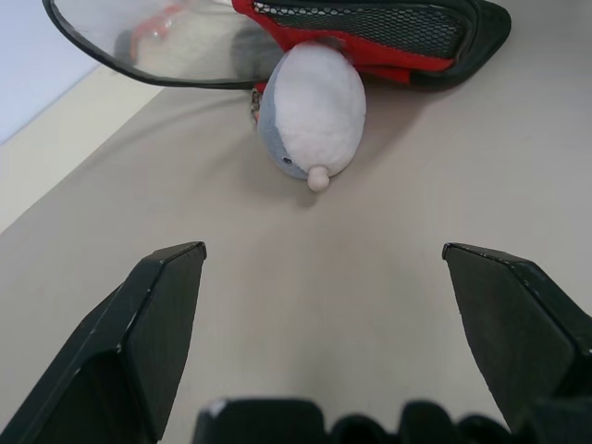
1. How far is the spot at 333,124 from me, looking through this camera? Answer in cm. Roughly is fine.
21
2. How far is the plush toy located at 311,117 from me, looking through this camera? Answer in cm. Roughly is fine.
21
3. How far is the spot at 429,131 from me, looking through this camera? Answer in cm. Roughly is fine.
24
